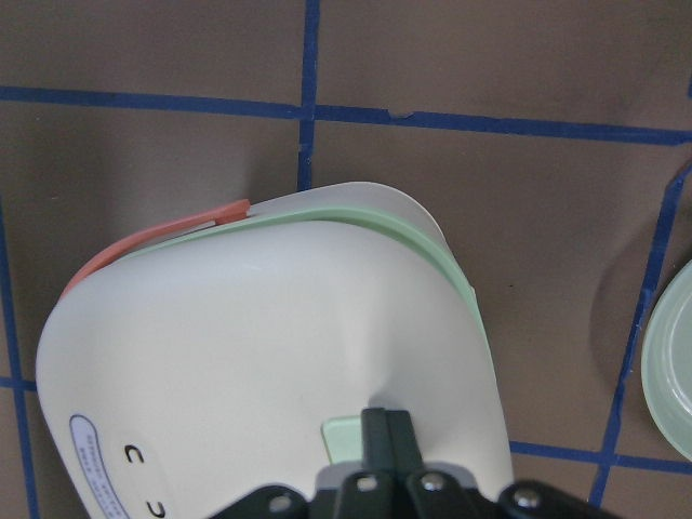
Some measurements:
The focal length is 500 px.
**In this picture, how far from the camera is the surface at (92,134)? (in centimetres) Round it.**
36

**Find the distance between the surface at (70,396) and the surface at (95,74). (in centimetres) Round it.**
24

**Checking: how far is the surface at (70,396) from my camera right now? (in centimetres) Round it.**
21

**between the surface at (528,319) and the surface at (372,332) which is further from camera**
surface at (528,319)

